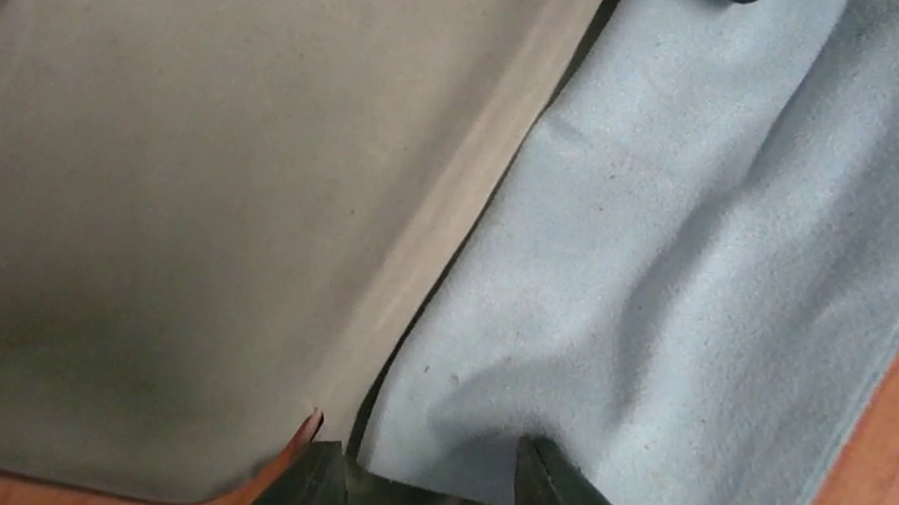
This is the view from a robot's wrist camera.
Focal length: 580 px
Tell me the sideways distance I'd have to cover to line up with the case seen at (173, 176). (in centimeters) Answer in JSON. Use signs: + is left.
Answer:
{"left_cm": 6.0}
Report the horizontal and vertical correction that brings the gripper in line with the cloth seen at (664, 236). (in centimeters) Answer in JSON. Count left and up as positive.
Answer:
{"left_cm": -4.5, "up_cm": 3.1}
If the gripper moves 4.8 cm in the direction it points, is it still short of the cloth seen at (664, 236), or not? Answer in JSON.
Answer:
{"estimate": false}
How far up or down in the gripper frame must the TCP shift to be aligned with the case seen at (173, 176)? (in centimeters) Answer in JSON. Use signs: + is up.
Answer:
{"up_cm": 3.4}
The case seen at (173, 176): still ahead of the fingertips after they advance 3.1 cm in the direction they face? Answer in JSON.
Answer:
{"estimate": true}
